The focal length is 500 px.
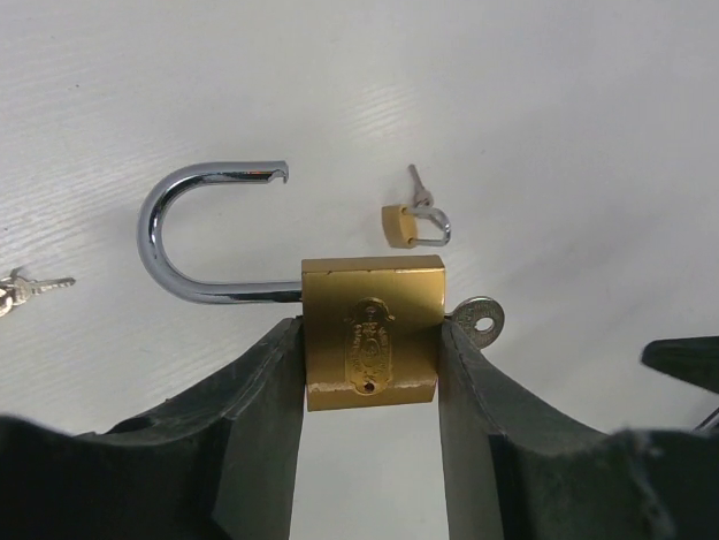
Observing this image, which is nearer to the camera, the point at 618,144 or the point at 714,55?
the point at 618,144

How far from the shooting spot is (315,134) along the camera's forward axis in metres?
0.329

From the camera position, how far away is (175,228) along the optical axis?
0.982 ft

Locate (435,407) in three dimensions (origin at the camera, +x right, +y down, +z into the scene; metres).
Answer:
(0.060, 0.107, 0.385)

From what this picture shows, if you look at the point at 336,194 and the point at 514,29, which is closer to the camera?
the point at 336,194

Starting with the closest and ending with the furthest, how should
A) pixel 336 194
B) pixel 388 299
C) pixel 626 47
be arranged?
pixel 388 299 → pixel 336 194 → pixel 626 47

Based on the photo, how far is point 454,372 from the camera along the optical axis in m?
0.105

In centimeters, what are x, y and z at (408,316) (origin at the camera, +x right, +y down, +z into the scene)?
(1.4, 1.3, 13.8)

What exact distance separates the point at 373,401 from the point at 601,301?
1.241ft

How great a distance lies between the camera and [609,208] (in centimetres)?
44.8

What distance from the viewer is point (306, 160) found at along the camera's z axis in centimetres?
32.8

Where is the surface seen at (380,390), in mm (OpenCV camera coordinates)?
(6, 35, 146)

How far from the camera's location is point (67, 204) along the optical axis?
276 millimetres

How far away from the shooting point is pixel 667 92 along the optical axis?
46.9 centimetres

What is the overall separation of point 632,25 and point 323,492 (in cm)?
47.9

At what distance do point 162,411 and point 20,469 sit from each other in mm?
49

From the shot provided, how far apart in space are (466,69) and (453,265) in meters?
0.148

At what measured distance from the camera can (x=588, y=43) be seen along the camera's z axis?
0.421 meters

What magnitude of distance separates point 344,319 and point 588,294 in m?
0.377

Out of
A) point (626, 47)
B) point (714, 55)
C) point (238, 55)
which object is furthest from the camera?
point (714, 55)

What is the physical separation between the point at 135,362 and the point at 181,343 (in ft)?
0.087

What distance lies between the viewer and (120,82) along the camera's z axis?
0.923 ft

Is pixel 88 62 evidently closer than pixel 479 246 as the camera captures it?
Yes
